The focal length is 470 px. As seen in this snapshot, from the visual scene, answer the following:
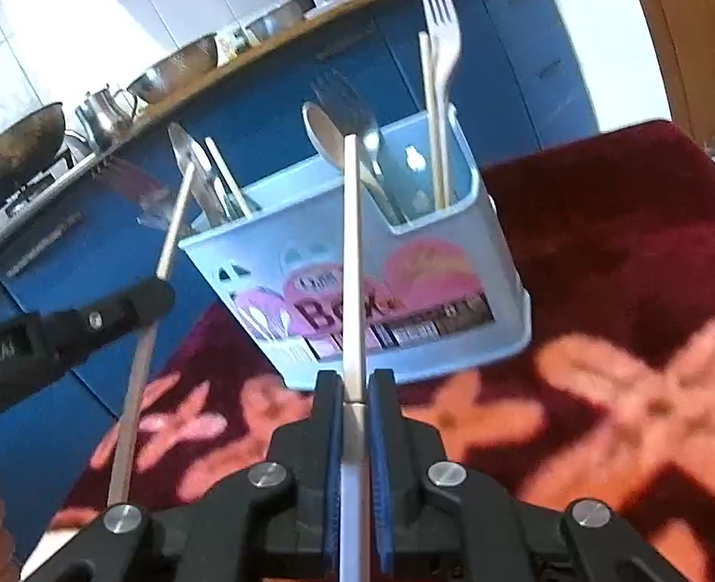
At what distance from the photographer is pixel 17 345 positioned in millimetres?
115

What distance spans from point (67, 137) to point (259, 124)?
59.9cm

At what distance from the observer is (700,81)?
1.033 meters

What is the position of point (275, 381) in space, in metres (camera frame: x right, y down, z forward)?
(-0.065, 0.072, 0.368)

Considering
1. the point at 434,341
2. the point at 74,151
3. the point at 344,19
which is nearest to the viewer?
the point at 434,341

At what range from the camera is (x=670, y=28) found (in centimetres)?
99.9

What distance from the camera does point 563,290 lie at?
11.68 inches

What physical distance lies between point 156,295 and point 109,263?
1.882 ft

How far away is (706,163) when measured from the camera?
0.310m

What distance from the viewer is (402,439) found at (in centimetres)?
9.4

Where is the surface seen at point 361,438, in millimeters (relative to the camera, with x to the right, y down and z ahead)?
(1, 37, 114)

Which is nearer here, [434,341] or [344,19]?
[434,341]

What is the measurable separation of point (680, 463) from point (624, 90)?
1.537 m

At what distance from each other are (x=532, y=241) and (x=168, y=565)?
0.351m

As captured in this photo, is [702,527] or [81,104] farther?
[81,104]

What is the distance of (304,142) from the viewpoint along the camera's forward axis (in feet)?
2.718

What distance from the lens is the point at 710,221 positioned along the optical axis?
26.3cm

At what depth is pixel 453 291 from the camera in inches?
10.16

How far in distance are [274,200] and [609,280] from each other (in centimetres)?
23.6

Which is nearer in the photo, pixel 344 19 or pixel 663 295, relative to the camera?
pixel 663 295

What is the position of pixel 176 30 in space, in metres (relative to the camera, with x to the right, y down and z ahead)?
(-0.498, -0.711, 1.084)

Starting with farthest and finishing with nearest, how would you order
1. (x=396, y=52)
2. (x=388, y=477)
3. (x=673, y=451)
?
(x=396, y=52) > (x=673, y=451) > (x=388, y=477)

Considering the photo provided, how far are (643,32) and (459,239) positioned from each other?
1.401m
